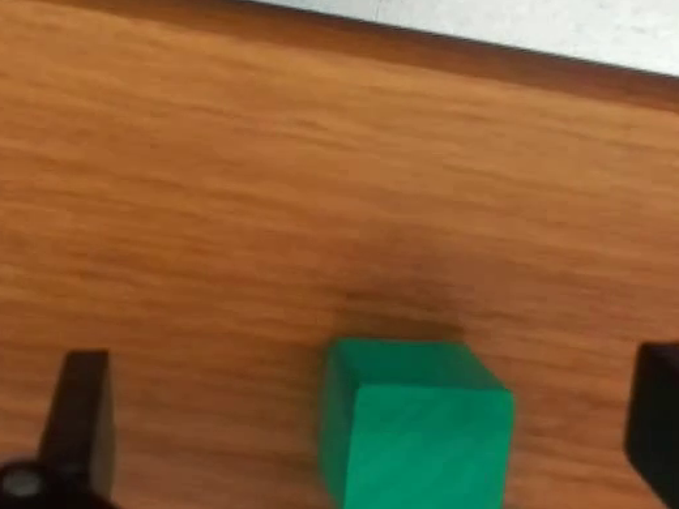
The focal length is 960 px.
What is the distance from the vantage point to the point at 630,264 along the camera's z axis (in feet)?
0.735

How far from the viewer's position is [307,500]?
0.733ft

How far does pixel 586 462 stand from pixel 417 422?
0.058 meters

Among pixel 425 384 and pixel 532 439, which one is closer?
pixel 425 384

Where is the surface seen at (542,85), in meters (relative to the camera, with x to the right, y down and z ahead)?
(0.043, -0.036, 0.214)

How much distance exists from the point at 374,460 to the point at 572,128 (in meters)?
0.083

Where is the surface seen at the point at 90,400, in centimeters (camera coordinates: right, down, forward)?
(-3.6, 2.1, 13.4)

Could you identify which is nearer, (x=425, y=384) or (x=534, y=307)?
(x=425, y=384)

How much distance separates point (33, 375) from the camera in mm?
207

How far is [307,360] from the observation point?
0.216m

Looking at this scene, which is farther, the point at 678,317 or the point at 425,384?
the point at 678,317

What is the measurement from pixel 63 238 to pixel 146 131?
0.029 m

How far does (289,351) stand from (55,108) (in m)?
0.074

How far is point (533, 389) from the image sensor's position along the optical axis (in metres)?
0.226

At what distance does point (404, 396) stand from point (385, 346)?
2.2 centimetres

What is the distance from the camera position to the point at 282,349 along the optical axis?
0.705 feet

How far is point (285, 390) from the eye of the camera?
0.217 metres

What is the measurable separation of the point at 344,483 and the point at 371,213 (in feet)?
0.191

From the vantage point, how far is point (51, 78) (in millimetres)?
195

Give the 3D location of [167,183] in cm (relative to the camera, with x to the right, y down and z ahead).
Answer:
(-3.7, -1.5, 20.3)

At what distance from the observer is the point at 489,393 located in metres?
0.197
